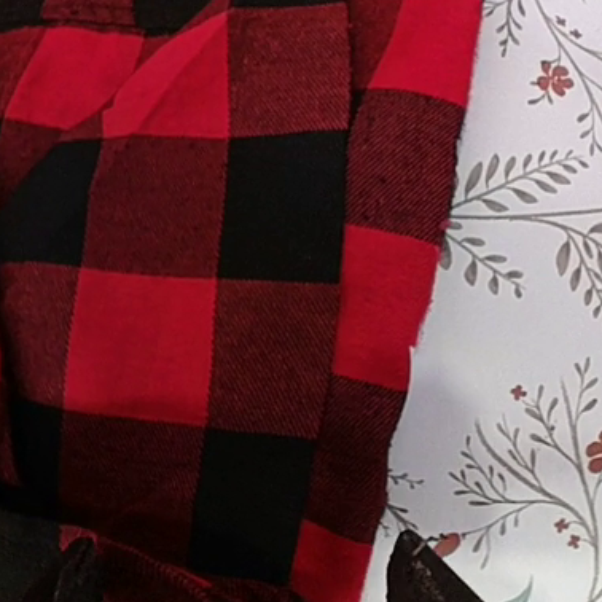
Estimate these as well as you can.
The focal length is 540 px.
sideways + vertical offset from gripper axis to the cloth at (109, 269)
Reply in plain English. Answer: To line the gripper up with the cloth at (109, 269) in its own frame, it should move 0.035 m left and 0.031 m up.
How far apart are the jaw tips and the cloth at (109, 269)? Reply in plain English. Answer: The distance separating the cloth at (109, 269) from the fingertips is 0.081 m.
